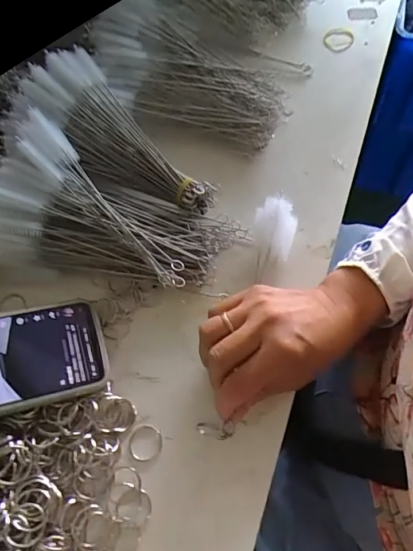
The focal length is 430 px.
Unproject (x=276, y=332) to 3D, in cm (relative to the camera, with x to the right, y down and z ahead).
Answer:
(4.6, 3.7, 28.4)

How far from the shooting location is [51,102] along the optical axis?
0.40m

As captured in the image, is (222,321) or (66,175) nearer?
(222,321)

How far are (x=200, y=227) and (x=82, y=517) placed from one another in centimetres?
24.0

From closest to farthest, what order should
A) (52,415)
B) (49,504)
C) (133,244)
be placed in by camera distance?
(49,504)
(52,415)
(133,244)

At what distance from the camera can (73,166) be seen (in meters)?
0.38

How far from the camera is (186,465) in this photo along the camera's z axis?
309 mm

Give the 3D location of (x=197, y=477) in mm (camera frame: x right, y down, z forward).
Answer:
(-6, 143, 305)

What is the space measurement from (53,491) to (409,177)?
107.8 centimetres

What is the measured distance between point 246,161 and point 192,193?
8.2 cm

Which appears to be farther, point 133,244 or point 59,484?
point 133,244

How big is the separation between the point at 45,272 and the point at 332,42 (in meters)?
0.43

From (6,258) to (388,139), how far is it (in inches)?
35.57

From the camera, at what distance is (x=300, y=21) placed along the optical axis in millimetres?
531

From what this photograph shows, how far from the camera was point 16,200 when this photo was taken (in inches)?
14.12

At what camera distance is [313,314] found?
305mm

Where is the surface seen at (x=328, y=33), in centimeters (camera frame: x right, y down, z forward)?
(14.9, -29.4, 52.5)

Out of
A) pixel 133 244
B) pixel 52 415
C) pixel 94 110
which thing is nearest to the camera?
pixel 52 415

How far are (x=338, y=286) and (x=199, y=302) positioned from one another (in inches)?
4.53

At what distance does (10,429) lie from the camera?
0.32 m

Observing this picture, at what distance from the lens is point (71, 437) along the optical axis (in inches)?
12.28

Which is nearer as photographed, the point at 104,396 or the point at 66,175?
the point at 104,396

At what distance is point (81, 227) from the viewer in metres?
0.37
